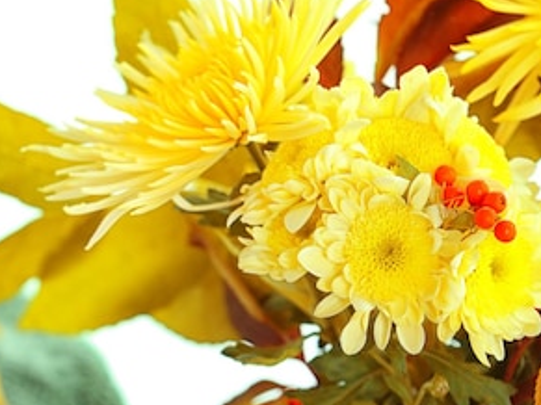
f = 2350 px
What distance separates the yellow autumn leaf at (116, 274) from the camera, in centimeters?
Maybe 87 centimeters.
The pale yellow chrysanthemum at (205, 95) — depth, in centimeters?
I'd estimate 74 centimeters.
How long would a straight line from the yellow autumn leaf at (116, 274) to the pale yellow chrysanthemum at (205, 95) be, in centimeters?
Somewhere around 15 centimeters.
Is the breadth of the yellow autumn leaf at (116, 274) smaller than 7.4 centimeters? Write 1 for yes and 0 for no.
1
